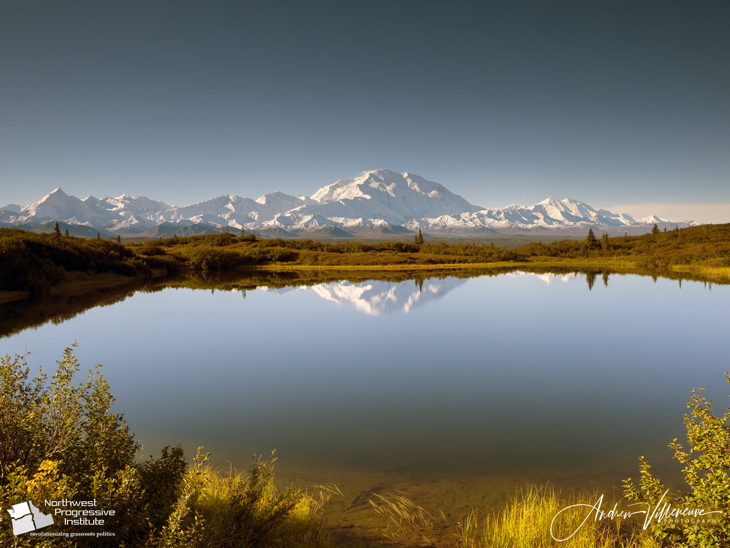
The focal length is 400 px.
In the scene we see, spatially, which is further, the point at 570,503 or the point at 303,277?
the point at 303,277

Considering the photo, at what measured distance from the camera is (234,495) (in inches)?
204

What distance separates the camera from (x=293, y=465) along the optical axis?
791 centimetres

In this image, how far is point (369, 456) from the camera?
323 inches

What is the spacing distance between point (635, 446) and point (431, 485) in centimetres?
468

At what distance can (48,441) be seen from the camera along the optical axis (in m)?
4.61

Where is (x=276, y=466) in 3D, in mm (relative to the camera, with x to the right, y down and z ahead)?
(-1736, 3764, 7820)

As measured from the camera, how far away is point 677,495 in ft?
21.5

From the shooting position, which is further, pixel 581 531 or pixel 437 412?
pixel 437 412

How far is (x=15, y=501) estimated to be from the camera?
3.19 m

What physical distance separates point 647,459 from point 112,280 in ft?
191

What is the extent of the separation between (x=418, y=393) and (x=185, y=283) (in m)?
50.1

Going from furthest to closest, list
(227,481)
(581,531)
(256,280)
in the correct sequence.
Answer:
(256,280) > (227,481) > (581,531)

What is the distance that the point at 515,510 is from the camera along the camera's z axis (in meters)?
5.93

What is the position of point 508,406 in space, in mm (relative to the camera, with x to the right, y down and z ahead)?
(3906, 3615, 10891)

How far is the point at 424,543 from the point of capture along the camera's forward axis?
18.4 ft

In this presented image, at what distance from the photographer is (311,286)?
4906 cm

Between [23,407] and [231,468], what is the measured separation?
3.78 metres

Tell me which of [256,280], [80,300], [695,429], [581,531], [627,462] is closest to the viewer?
[695,429]

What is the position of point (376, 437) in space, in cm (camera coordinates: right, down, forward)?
(26, 371, 906)

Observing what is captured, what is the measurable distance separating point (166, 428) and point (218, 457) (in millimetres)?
2307

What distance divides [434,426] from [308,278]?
5335 cm

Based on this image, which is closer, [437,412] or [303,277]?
[437,412]
